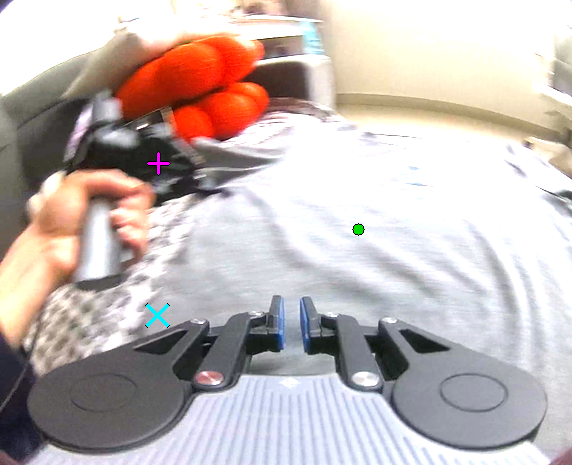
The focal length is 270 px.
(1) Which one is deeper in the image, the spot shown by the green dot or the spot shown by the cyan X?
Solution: the spot shown by the green dot
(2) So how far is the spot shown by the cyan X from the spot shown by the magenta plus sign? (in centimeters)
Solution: approximately 15.6 centimeters
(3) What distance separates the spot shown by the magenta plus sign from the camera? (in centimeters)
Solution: approximately 24.8 centimeters
